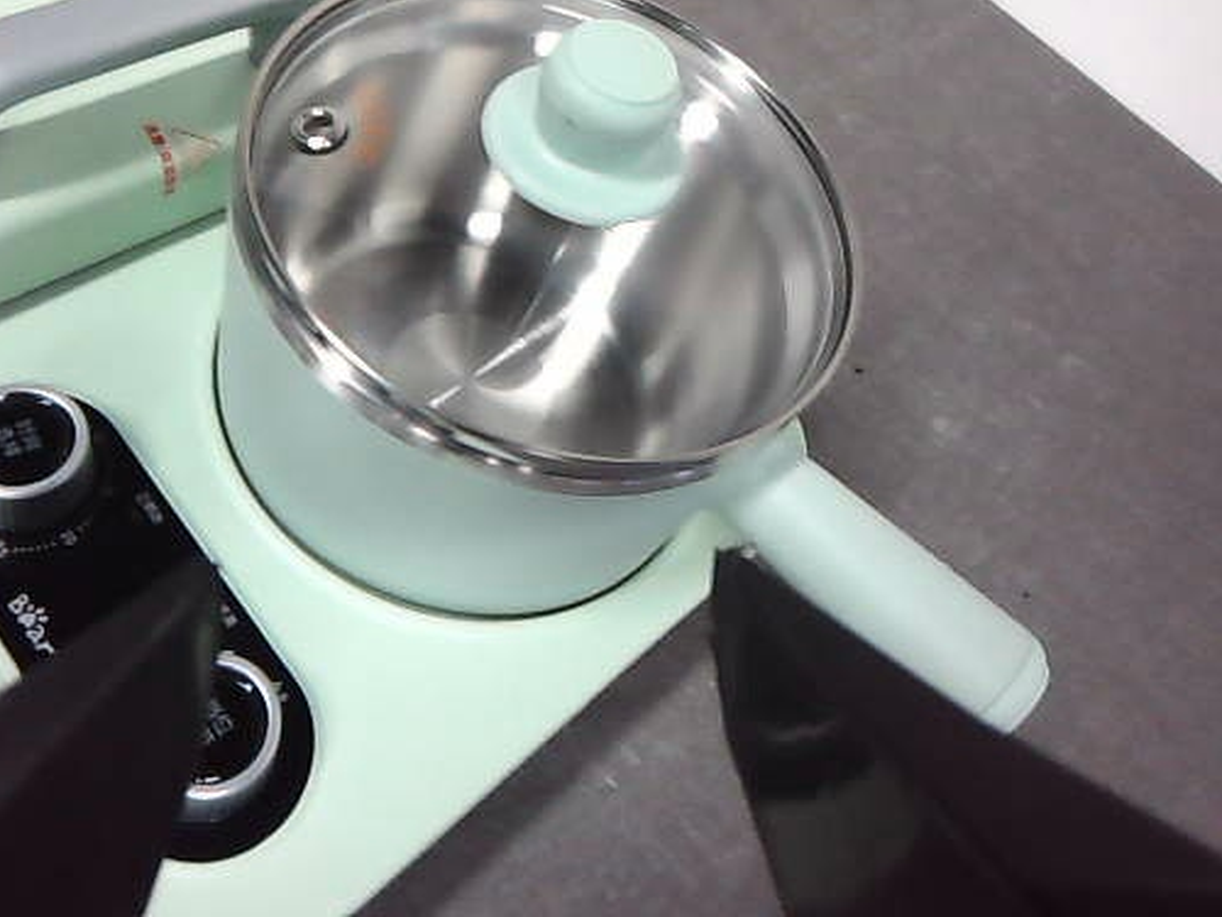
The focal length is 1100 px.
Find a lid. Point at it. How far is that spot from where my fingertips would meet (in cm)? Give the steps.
Where the fingertips would meet: at (473, 591), depth ~ 12.3 cm
Lid: at (600, 177), depth ~ 24.6 cm
Ahead = object depth - fingertip depth = 24.6 - 12.3 = 12.3 cm
Right of the fingertips ~ 2.9 cm
Down from the fingertips ~ -6.3 cm
Distance = sqrt(ahead**2 + right**2 + down**2) = sqrt(12.3**2 + 2.9**2 + (-6.3)**2) = 14.1 cm
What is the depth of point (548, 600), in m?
0.297
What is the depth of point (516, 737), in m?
0.285
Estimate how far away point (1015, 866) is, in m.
0.067
